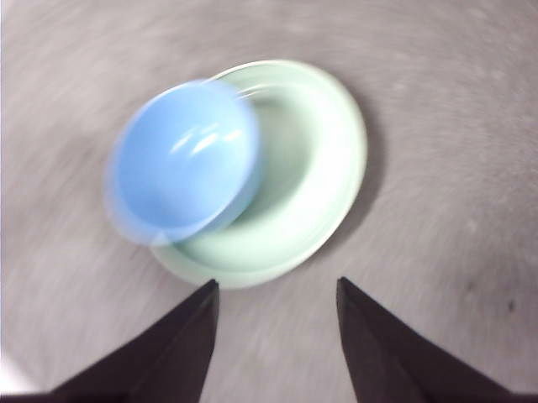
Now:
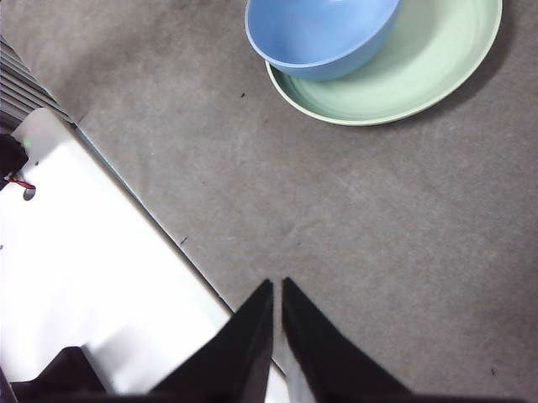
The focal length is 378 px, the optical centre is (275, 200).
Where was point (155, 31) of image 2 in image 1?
[41, 194]
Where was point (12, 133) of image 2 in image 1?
out of view
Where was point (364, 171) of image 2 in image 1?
[268, 330]
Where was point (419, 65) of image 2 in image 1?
[299, 201]
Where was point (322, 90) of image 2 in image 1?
[211, 238]
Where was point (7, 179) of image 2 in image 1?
out of view
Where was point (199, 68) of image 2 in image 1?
[88, 229]
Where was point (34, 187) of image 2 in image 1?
out of view
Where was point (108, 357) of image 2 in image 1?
out of view
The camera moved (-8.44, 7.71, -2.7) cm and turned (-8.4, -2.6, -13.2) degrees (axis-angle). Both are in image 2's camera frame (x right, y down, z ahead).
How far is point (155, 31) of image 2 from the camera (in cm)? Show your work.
Same point in image 1: (41, 194)
Lens distortion: small
With the camera's turn undone = (41, 194) rotated by (8.4, 2.6, 13.2) degrees = (73, 88)
Parallax in x = 73 - 155 = -82 px
Pixels from centre = 73 - 275 = -202 px
Depth = (focal length * move right - pixels from centre * move ahead) / parallax = (378 * (-8.44) - (-202) * (-2.7)) / (-82) = (-3190.32 - 545.4) / (-82) = -3735.72 / (-82) = 45.6 cm
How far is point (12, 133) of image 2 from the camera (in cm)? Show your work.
Same point in image 1: out of view, so can't triangulate
Depth by eye ~ 49.4 cm
